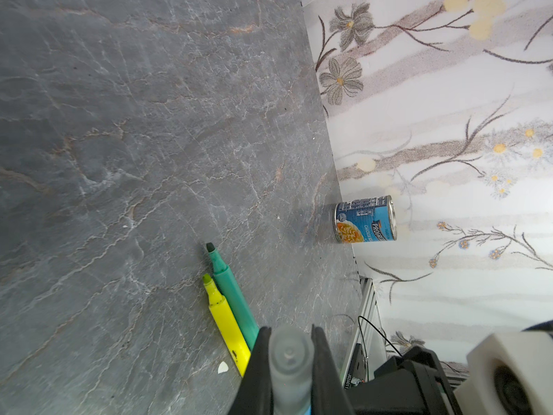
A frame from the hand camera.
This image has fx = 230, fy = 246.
Estimate, in the real 3D scene, the distance from the surface at <318, 339> to the surface at <273, 394>.
Answer: 2.5 centimetres
What's the depth to the surface at <76, 367>?
Answer: 13.3 centimetres
Which of the two, the surface at <143, 54> or the surface at <28, 273>, is further from the camera?
Answer: the surface at <143, 54>
whats closer to the camera the surface at <318, 339> or the surface at <432, 224>
Answer: the surface at <318, 339>
